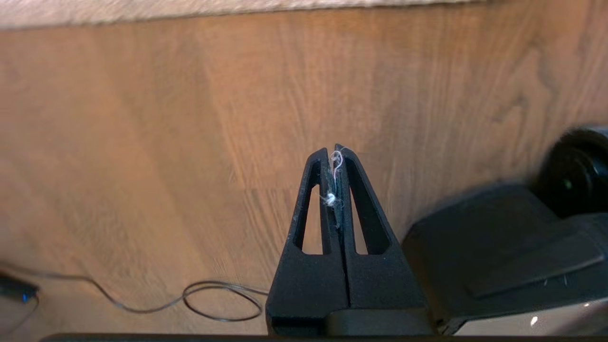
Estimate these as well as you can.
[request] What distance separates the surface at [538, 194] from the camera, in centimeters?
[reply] The surface at [538, 194] sits about 49.0 centimeters away.
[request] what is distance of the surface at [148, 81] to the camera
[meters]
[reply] It's 0.409 meters away.
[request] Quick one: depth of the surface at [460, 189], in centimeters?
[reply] The depth is 51.5 centimeters.
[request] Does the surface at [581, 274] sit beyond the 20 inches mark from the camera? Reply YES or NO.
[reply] NO
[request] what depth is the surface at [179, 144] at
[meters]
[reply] The surface at [179, 144] sits about 0.480 meters away.
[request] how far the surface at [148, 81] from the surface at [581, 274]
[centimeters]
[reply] Roughly 52.3 centimeters in a straight line.
